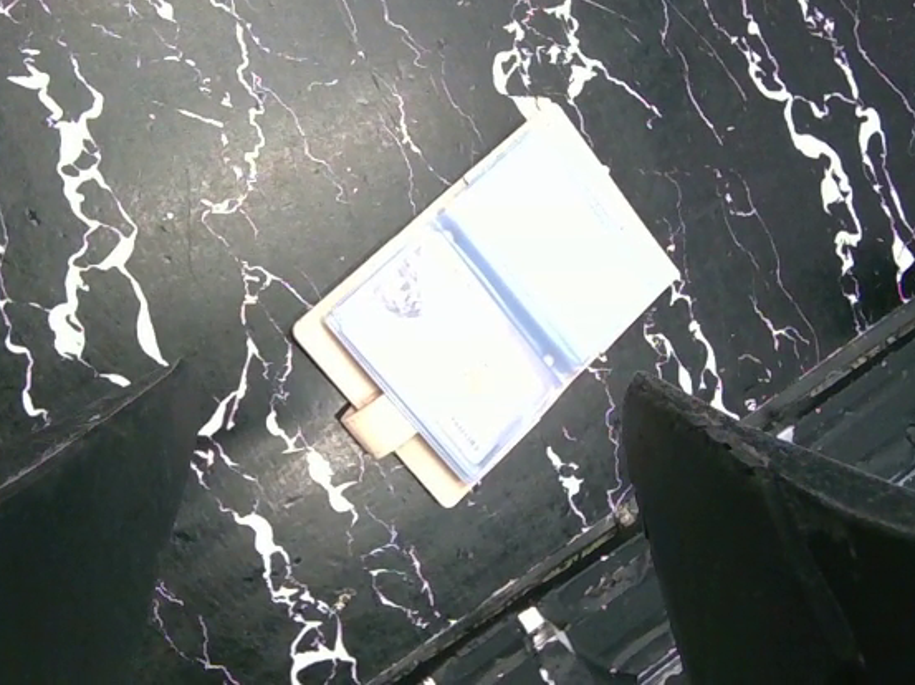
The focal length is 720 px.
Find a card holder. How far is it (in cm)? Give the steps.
Position in the image: (497, 313)
Opposite edges: (351, 435), (621, 192)
Apparent size = √((621 - 351)² + (435 - 192)²) = 363 px
True size ≈ 16.6 cm
Distance from the camera = focal length · true size / apparent size = 720 · 16.6 / 363 = 32.9 cm
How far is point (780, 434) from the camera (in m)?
0.374
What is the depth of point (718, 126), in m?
0.364
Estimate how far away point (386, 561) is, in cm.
30.1
